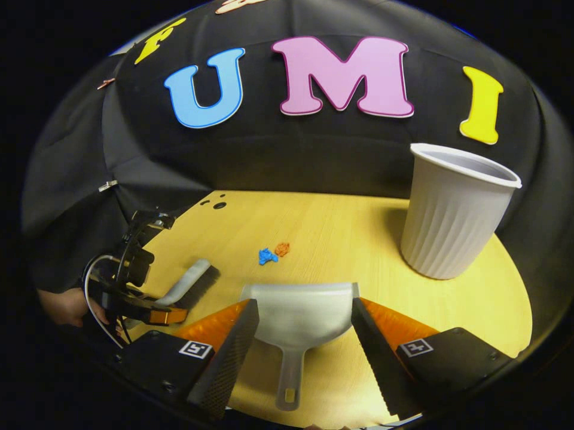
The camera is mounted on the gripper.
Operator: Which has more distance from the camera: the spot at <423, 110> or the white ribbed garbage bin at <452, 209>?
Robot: The spot at <423, 110> is the more distant one.
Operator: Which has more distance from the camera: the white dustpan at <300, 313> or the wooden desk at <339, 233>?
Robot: The wooden desk is the more distant one.
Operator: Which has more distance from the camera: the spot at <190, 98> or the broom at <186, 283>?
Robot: The spot at <190, 98> is the more distant one.
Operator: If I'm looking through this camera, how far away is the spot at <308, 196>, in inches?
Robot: Depth: 26.6 inches.
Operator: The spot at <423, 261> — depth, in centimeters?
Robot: Its depth is about 28.8 centimeters.
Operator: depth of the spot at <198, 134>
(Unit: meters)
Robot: It's roughly 0.594 meters from the lens.
